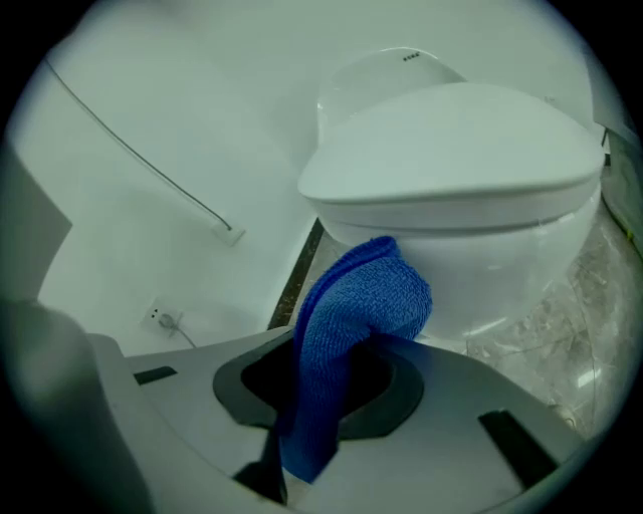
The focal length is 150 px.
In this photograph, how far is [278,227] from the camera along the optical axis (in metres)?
0.67

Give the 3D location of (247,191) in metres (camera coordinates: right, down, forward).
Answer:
(-0.302, -0.263, 0.561)

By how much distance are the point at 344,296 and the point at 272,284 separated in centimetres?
56.0

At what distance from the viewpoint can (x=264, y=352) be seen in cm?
6.5

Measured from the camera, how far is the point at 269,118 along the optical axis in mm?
640

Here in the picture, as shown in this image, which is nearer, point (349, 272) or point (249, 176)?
point (349, 272)

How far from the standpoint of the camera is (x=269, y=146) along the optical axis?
69.0cm

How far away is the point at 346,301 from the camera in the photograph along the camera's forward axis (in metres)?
0.08

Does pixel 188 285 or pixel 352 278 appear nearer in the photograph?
pixel 352 278

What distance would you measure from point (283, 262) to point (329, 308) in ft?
1.99

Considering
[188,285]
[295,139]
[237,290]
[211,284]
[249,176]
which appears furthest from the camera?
[295,139]

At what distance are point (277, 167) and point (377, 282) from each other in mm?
837

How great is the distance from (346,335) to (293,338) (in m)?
0.03

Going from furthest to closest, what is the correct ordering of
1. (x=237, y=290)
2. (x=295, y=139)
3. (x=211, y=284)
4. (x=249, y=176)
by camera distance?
(x=295, y=139) > (x=249, y=176) > (x=237, y=290) > (x=211, y=284)

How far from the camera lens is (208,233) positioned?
16.57 inches

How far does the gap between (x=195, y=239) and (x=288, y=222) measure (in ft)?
1.40

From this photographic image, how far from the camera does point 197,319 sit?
351mm

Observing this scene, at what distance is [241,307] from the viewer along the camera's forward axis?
1.545 feet

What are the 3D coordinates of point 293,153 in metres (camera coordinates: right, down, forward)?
(-0.160, -0.592, 0.776)

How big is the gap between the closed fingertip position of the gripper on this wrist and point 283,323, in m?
0.54

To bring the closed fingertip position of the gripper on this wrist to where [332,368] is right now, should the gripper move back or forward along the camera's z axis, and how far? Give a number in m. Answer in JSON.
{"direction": "back", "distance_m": 0.036}

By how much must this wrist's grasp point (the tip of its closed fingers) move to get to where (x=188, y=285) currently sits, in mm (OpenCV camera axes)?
(-375, 34, 245)

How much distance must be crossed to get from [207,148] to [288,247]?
53.8cm

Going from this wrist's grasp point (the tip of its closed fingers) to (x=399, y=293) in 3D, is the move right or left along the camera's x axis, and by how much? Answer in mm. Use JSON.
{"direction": "right", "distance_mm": 56}

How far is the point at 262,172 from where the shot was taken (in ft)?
2.09

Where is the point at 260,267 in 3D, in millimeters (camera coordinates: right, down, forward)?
(-235, 47, 564)

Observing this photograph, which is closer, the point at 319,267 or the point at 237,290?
the point at 237,290
